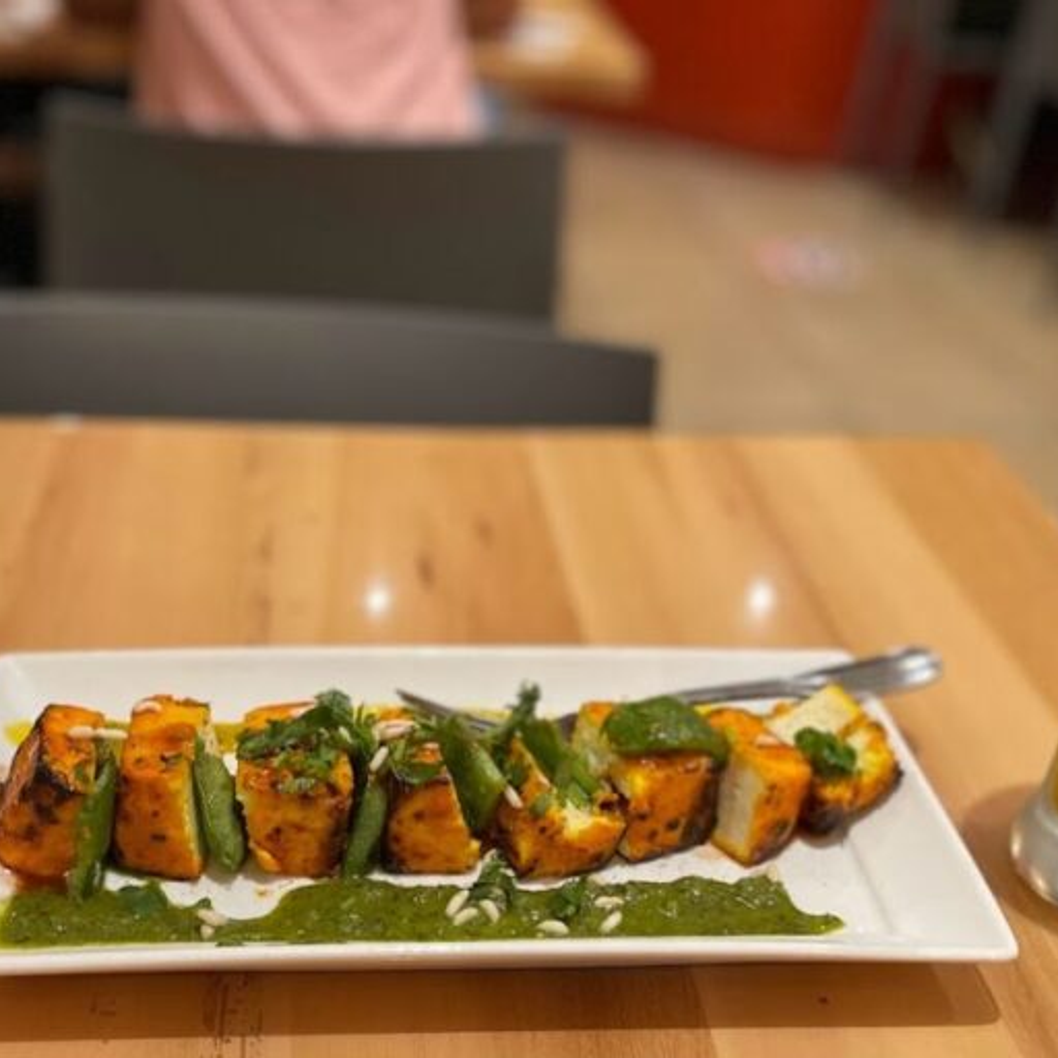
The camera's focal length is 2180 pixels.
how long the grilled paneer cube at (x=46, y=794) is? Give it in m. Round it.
~0.05 metres
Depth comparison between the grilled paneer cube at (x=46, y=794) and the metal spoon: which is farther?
The metal spoon
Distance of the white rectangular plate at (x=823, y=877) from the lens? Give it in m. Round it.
~0.61 metres
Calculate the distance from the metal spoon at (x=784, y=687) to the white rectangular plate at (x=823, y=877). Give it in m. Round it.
~0.09 metres
